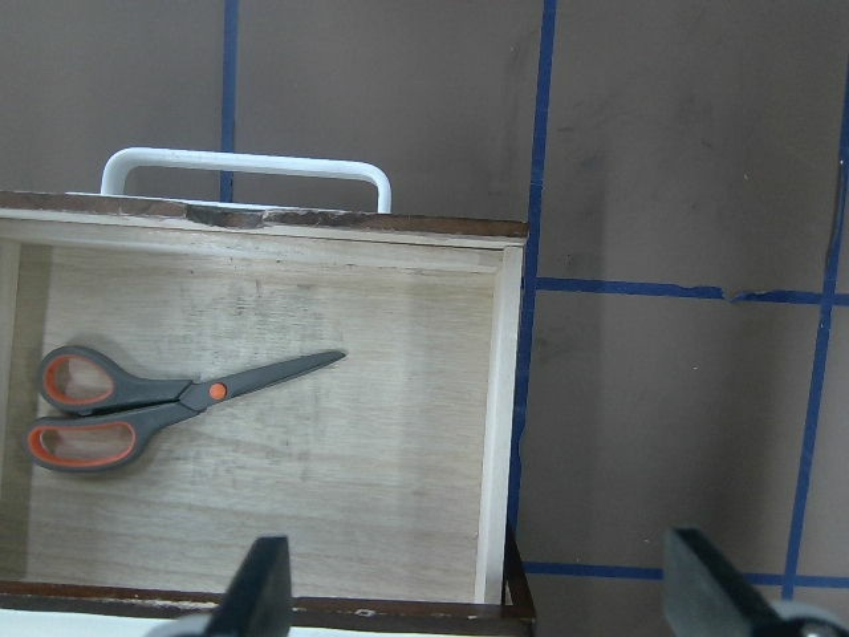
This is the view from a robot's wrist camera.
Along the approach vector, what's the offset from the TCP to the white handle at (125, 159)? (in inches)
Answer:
7.8 inches
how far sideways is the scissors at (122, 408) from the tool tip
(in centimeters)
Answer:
left by 19.5 centimeters
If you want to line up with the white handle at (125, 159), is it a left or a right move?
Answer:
left
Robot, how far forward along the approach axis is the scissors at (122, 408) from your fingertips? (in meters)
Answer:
0.207 meters
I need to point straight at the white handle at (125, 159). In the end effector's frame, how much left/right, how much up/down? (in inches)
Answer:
left by 7.2 inches and up by 5.1 inches
